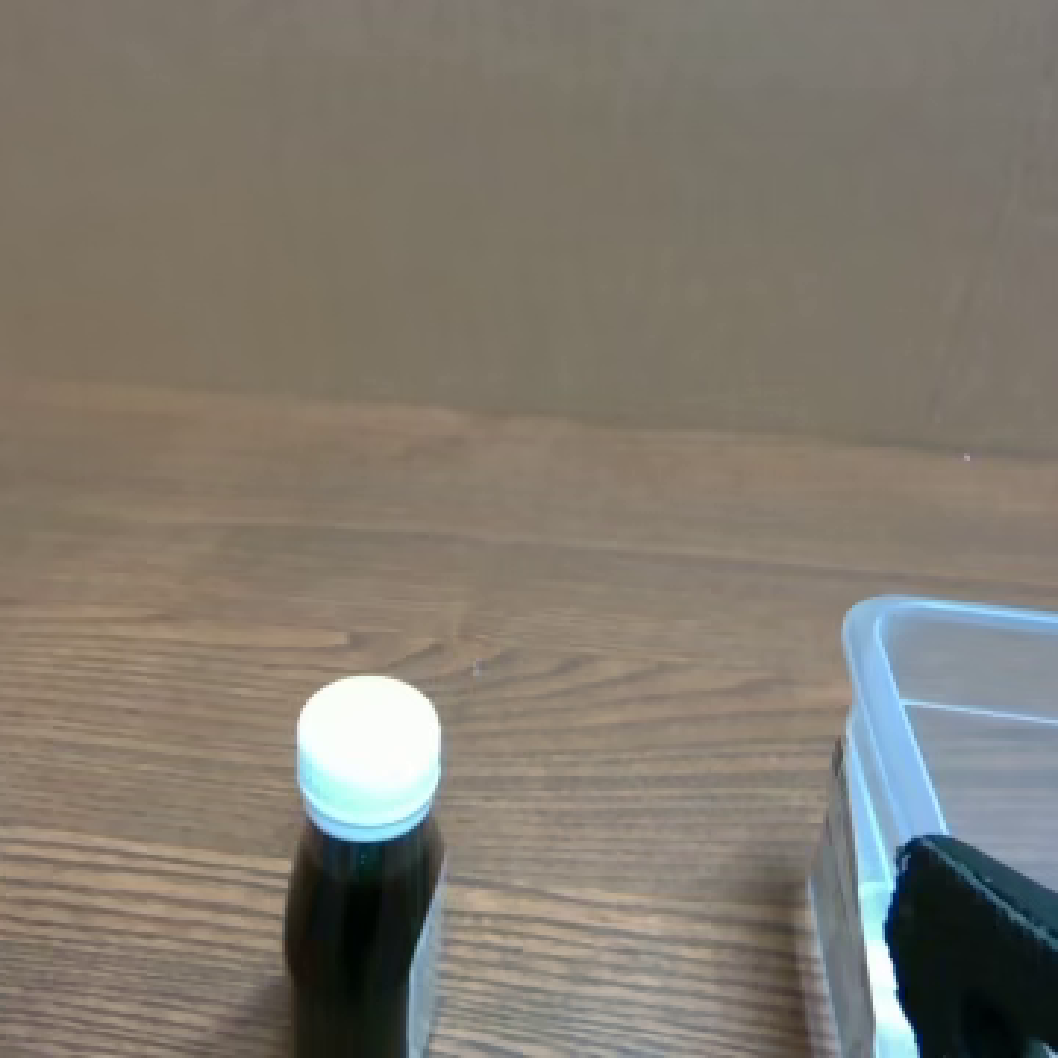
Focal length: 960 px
The range from the camera to the dark bottle is 0.184 m.
The breadth of the white ribbed cap at x=365, y=721 is about 0.027 m.
The depth at the white ribbed cap at x=365, y=721 is 0.192 m.
The estimated distance from the dark bottle at x=365, y=868 to the white ribbed cap at x=365, y=721 is 0.028 m.
